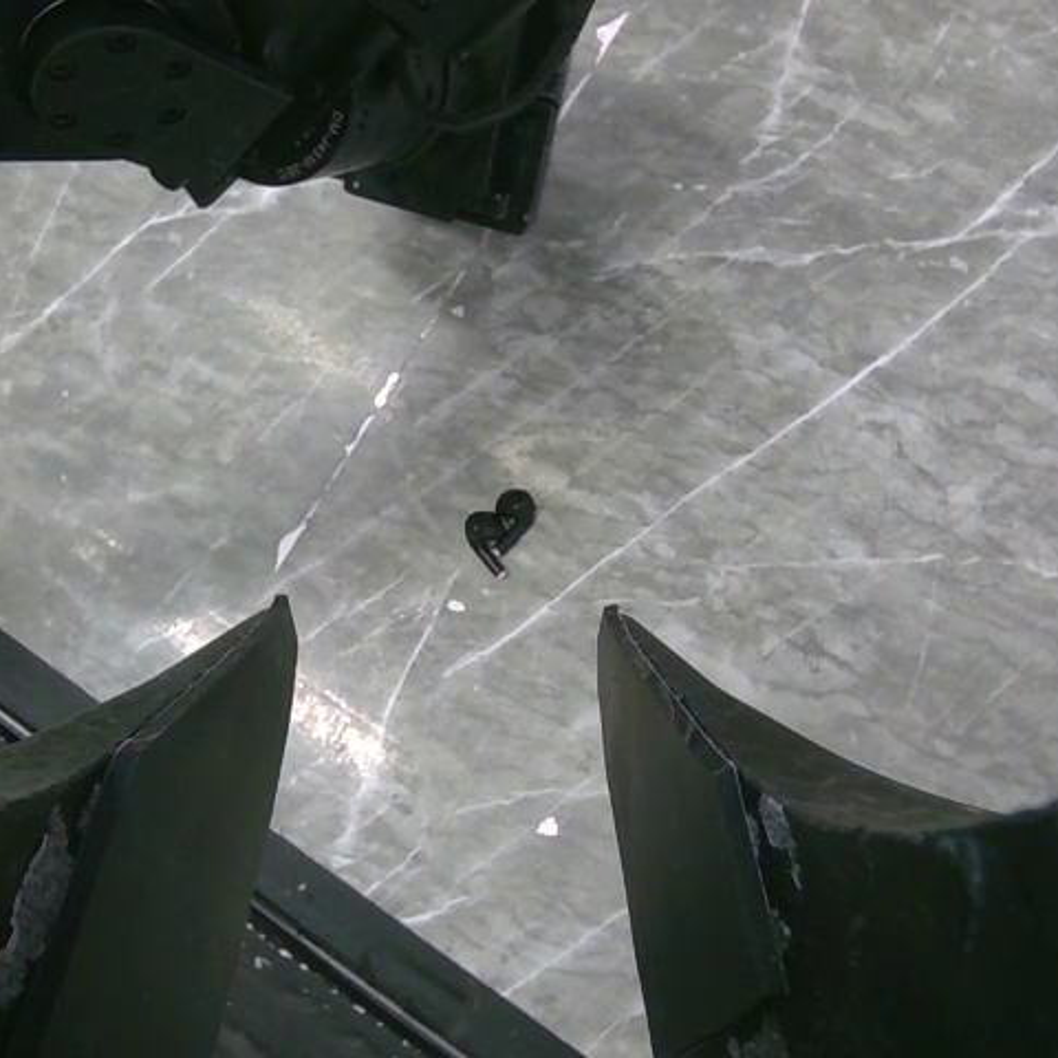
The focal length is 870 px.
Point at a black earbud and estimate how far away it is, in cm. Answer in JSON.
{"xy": [492, 530], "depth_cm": 39.9}
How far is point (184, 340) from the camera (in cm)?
44.2
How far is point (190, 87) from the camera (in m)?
0.193
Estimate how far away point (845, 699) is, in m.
0.373
